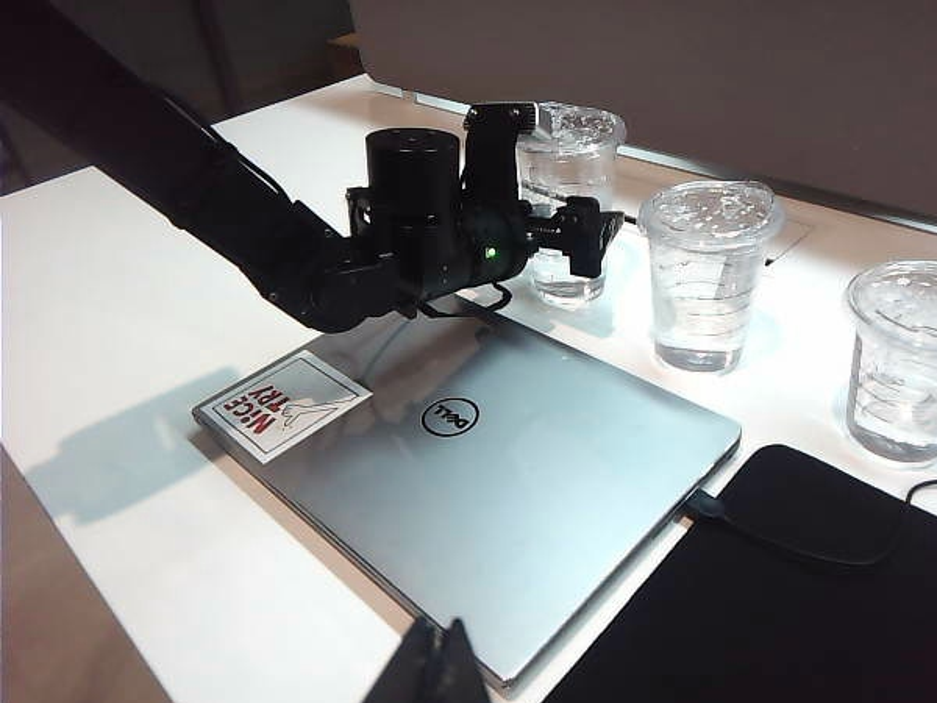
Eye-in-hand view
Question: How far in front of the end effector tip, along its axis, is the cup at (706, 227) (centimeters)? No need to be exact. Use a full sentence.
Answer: In the gripper's forward direction, the gap from the tips to the cup at (706, 227) measures 39 centimeters.

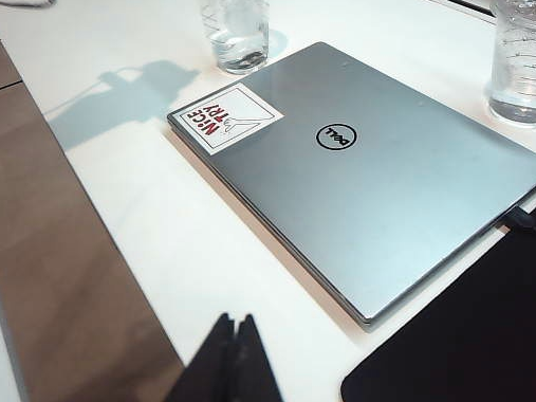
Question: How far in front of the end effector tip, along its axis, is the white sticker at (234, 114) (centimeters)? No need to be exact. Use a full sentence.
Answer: In the gripper's forward direction, the gap from the tips to the white sticker at (234, 114) measures 41 centimeters.

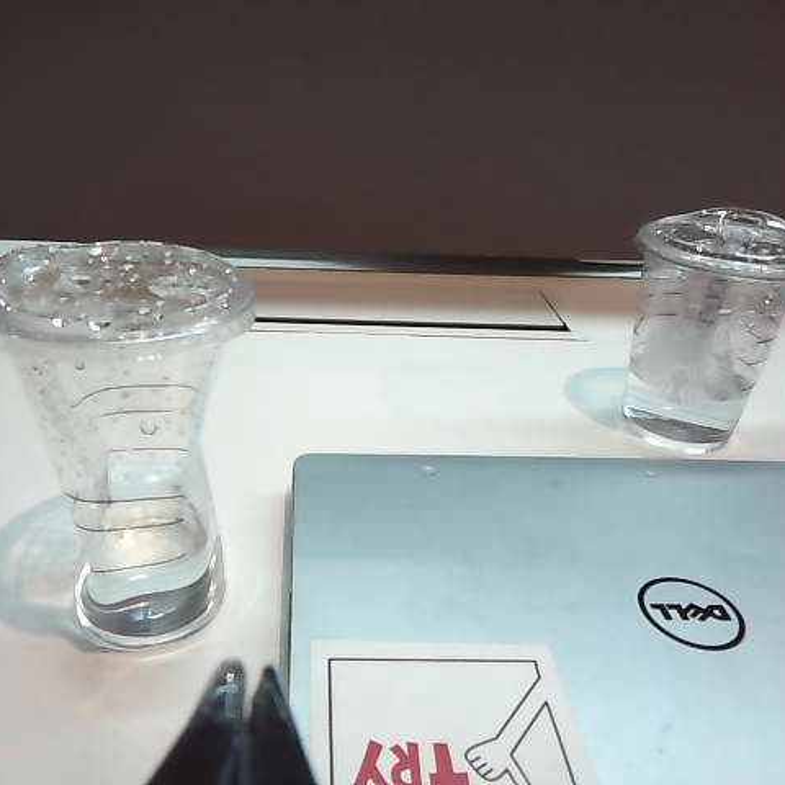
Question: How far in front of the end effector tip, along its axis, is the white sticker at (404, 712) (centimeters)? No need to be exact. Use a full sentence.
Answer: In the gripper's forward direction, the gap from the tips to the white sticker at (404, 712) measures 11 centimeters.

